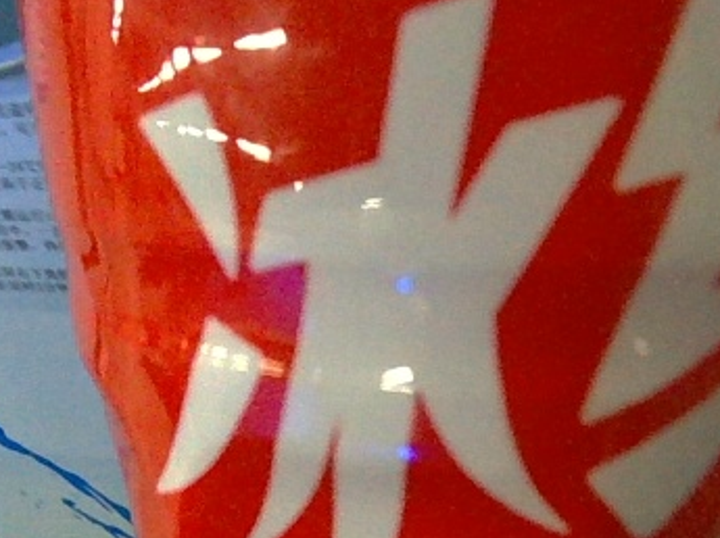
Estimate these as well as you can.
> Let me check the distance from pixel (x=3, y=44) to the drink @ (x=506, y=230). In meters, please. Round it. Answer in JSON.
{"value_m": 0.17}
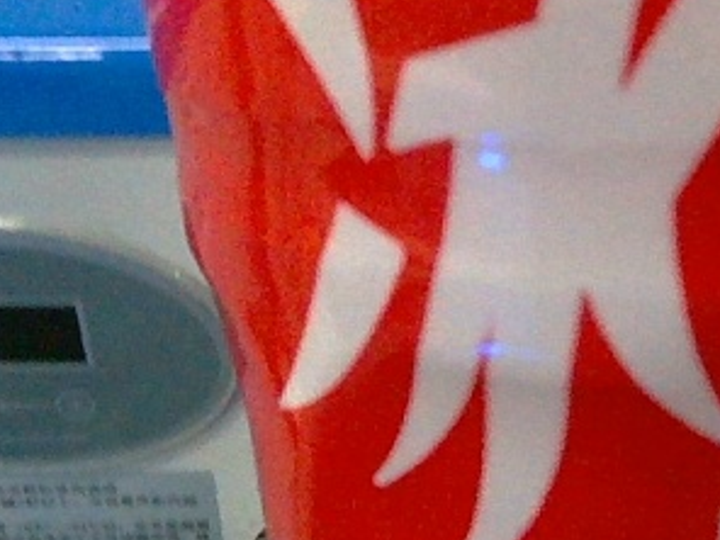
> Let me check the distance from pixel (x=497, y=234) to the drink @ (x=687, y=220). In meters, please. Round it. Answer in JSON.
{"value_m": 0.01}
